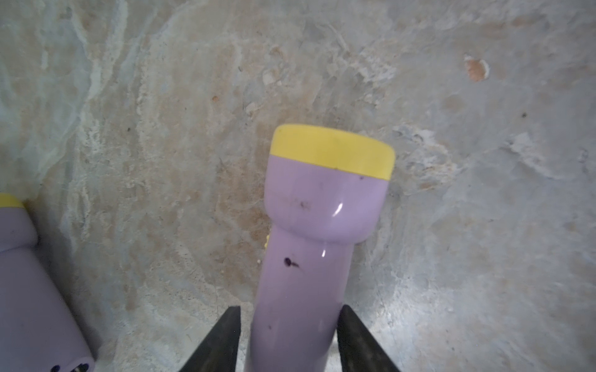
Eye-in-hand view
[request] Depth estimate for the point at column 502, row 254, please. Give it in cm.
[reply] 9.3 centimetres.
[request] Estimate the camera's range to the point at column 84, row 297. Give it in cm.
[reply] 13.8 centimetres.
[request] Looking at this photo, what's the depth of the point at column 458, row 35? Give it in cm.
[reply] 8.9 centimetres.
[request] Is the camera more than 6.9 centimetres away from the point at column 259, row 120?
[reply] Yes.
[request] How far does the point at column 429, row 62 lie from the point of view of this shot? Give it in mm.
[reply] 91 millimetres.
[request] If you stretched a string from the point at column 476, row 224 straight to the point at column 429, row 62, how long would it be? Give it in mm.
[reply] 71 millimetres.
